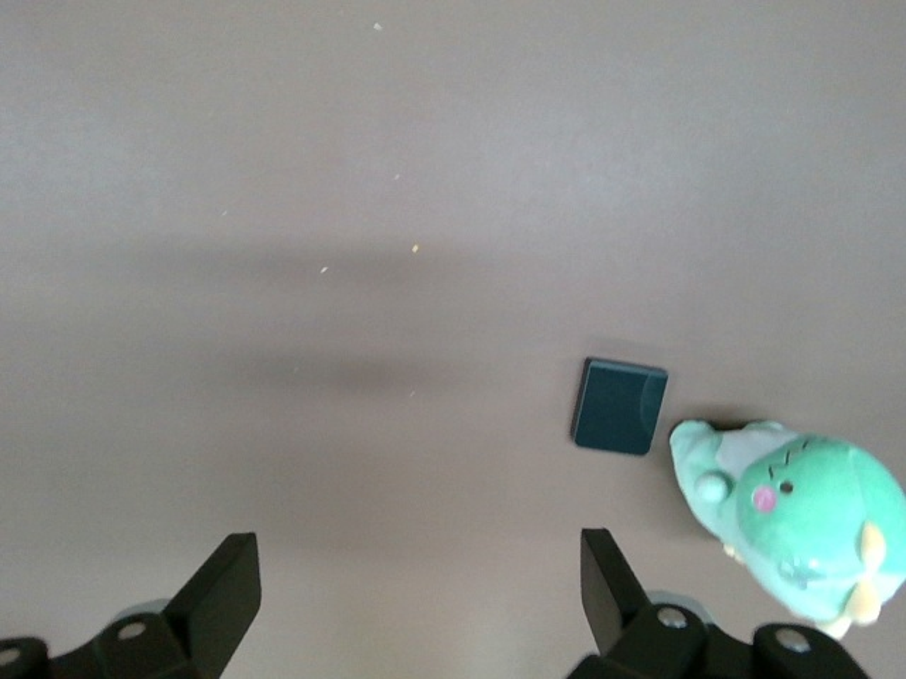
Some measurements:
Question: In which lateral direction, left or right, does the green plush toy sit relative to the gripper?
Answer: Right.

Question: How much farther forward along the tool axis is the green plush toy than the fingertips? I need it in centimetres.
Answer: 17.3 cm.

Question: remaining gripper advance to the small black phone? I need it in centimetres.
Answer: 32.7 cm.

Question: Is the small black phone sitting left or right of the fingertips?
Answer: Right.

